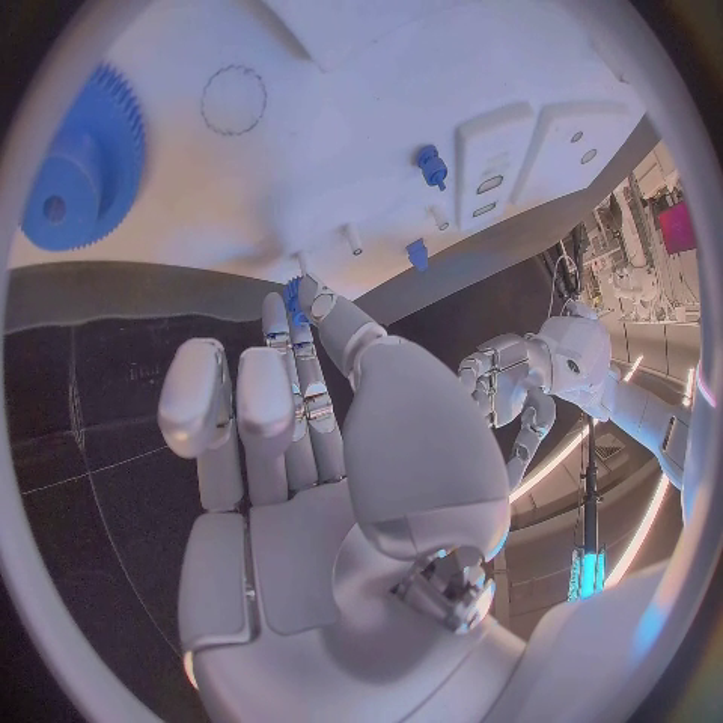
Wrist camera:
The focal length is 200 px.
1. Which is the more faraway one, the point at x=457, y=255 or the point at x=416, y=202?
point at x=457, y=255
2. How far does the camera sit from the point at x=375, y=252? Answer in millimetres. Digits only.
194
3. The point at x=213, y=288 is it farther from camera than the point at x=407, y=237?
No
